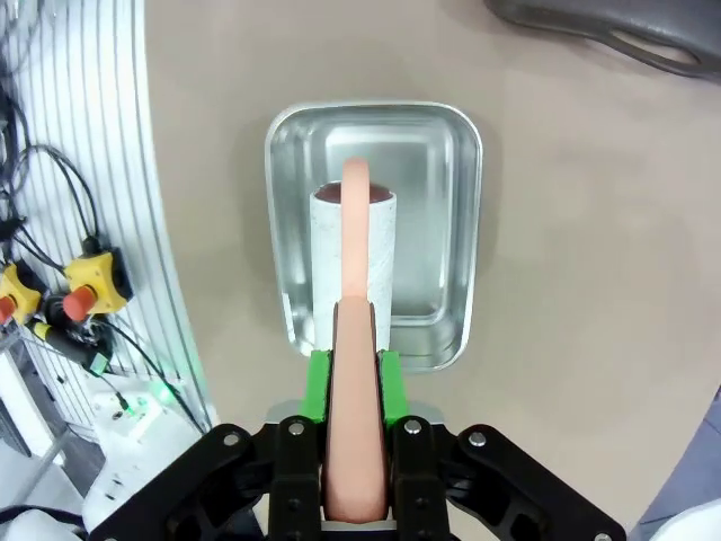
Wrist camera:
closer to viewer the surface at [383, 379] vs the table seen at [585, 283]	surface at [383, 379]
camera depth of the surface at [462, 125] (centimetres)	22.1
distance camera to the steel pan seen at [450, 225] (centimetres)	29.2
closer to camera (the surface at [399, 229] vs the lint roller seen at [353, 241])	lint roller seen at [353, 241]
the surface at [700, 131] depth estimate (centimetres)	23.7
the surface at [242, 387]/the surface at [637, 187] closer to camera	surface at [637, 187]
